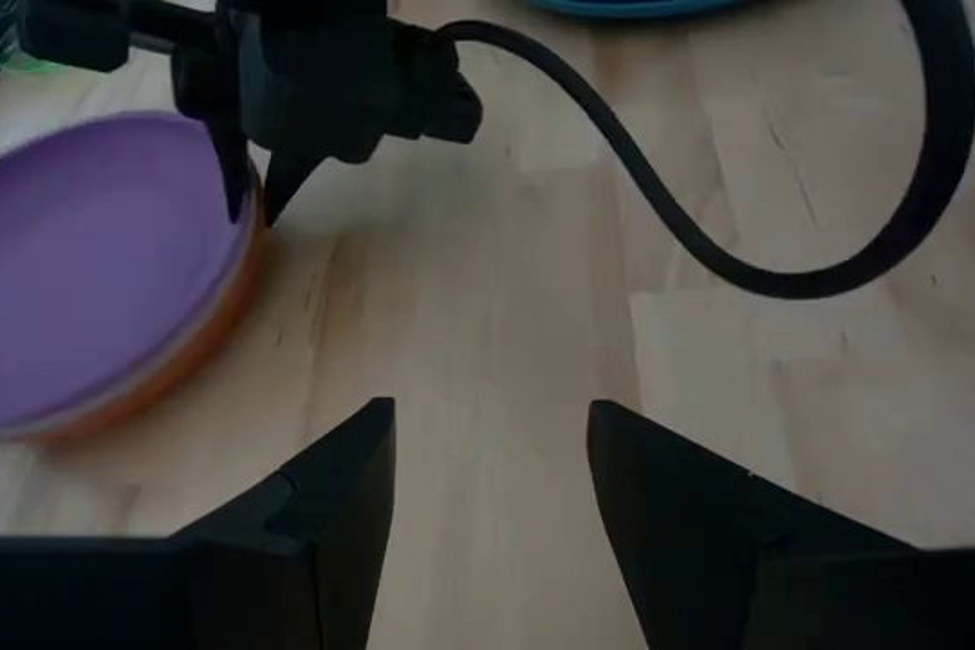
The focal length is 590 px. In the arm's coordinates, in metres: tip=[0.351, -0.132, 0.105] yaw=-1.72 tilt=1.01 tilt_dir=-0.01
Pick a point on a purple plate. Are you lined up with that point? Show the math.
Purple plate: at (65, 260)
Going straight down, the gripper lands at: (549, 578)
Gap right in the image ≈ -0.229 m
Gap up in the image ≈ 0.159 m
Image right, in the arm's axes = (cos(yaw), sin(yaw)) = (cos(-1.72), sin(-1.72)) = (-0.149, -0.989)
Image up, in the arm's axes = (-sin(yaw), cos(yaw)) = (0.989, -0.149)
Move = gap right × image right + gap up × image up = -0.229 × (-0.149, -0.989) + 0.159 × (0.989, -0.149) = (0.191, 0.203) m
New position = tip + move = (0.351, -0.132) + (0.191, 0.203) = (0.542, 0.071) m
Length of the move = √(0.191² + 0.203²) = 0.279 m
Lined up (within 0.02 m)? 0.279 ≥ 0.02, so no
